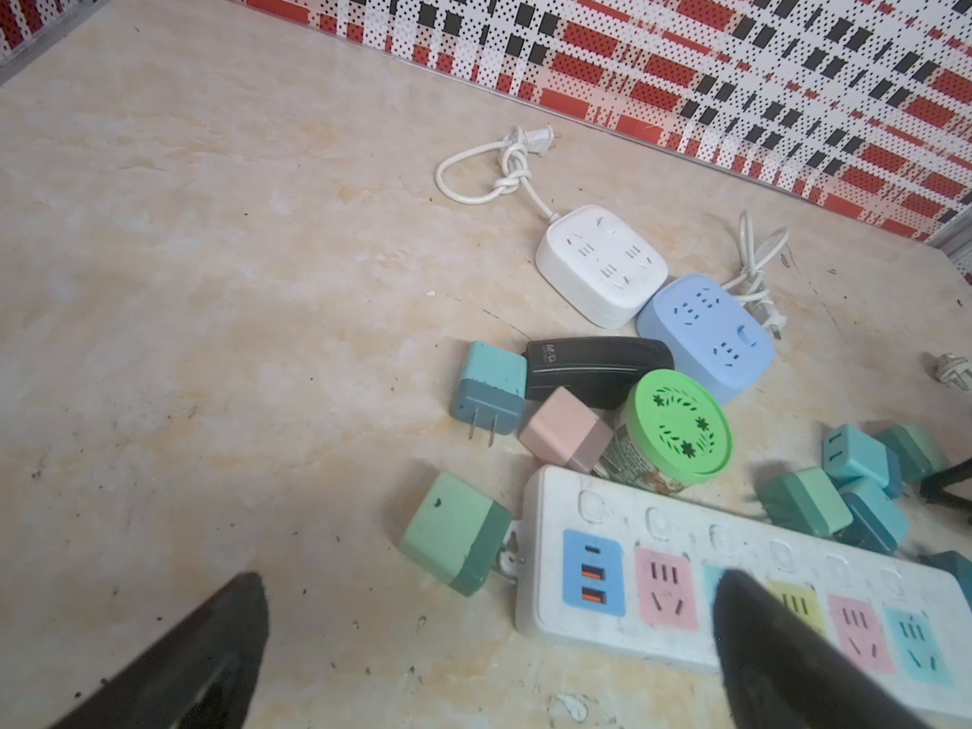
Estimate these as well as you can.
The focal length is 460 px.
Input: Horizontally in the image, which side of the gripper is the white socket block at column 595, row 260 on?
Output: right
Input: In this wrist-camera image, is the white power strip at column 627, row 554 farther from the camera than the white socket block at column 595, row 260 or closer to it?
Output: closer
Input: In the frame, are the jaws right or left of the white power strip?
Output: left
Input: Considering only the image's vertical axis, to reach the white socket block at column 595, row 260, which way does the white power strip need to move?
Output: up
